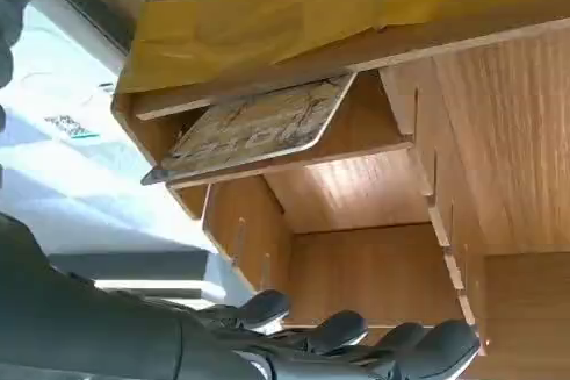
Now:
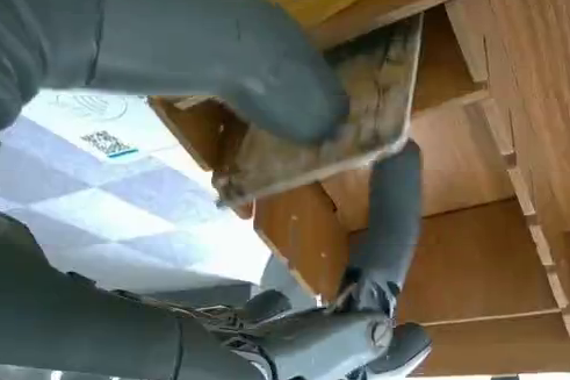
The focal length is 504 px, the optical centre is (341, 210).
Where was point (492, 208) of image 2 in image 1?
[425, 228]
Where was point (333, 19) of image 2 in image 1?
[284, 64]
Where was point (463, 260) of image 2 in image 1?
[393, 273]
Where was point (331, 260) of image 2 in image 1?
[274, 260]
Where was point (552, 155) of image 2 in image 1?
[477, 189]
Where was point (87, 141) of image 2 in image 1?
[51, 122]
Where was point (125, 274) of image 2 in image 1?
[81, 230]
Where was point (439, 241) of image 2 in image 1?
[374, 252]
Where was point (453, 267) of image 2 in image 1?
[383, 278]
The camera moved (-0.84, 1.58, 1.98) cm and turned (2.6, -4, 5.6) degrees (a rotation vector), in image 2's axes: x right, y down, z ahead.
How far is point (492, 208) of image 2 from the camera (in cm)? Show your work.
Same point in image 1: (425, 228)
Lens distortion: small
Corrected for the turn = (425, 228) rotated by (-2.6, 4, -5.6) degrees = (464, 241)
Shift in y = 241 - 208 = 33 px
Pixels from centre = 241 - 210 = 31 px
Depth = (focal length · move down - pixels from centre · move ahead) / shift = (504 · 1.58 - 31 · 1.98) / 33 = (796.32 - 61.38) / 33 = 734.94 / 33 = 22.3 cm
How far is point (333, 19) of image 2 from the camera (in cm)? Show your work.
Same point in image 1: (284, 64)
Lens distortion: small
Corrected for the turn = (284, 64) rotated by (-2.6, 4, -5.6) degrees = (307, 94)
Shift in y = 94 - 19 = 75 px
Pixels from centre = 94 - 210 = -116 px
Depth = (focal length · move down - pixels from centre · move ahead) / shift = (504 · 1.58 - (-116) · 1.98) / 75 = (796.32 - (-229.68)) / 75 = 1026 / 75 = 13.7 cm
